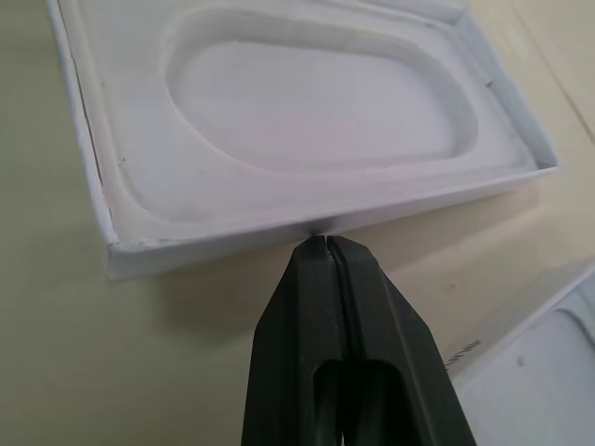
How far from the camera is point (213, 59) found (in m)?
0.116

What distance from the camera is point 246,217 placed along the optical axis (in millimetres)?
87

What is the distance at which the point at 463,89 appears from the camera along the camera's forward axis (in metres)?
0.171

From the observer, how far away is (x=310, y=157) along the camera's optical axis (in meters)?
0.114

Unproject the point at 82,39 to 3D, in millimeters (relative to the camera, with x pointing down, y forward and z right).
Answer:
(-46, 91, -54)

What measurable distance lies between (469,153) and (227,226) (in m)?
0.112

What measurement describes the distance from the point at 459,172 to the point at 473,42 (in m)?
0.093

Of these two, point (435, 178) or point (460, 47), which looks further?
point (460, 47)

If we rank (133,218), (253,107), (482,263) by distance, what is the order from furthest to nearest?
(482,263) → (253,107) → (133,218)

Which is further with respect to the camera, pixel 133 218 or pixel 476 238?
pixel 476 238

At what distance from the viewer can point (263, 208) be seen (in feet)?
0.296

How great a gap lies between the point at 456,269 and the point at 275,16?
0.120m

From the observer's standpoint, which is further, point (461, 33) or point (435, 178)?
point (461, 33)

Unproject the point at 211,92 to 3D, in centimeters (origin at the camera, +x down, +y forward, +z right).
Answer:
(-3.9, 11.0, -2.6)

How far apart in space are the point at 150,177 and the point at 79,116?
21 mm

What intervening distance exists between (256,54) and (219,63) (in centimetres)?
1.5

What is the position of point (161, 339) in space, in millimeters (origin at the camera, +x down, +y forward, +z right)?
(31, 96, -36)

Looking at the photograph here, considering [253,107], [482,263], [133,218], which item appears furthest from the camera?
[482,263]

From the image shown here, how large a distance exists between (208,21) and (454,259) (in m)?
0.130

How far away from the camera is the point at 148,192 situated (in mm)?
83

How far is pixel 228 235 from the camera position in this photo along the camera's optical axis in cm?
8.2

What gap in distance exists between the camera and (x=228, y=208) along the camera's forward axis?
0.088 metres

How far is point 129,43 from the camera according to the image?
0.097 m
